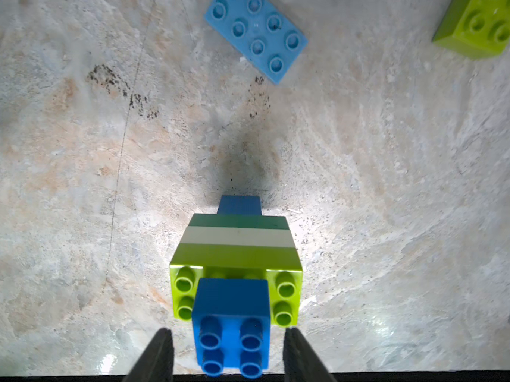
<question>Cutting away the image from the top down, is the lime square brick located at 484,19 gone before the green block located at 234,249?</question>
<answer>Yes.</answer>
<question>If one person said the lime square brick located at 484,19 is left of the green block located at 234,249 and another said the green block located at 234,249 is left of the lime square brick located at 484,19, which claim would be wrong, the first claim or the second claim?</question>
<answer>The first claim.</answer>
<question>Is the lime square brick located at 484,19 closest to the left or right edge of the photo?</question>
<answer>Right.</answer>
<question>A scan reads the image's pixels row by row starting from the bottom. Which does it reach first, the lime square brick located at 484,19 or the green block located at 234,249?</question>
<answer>The green block.</answer>
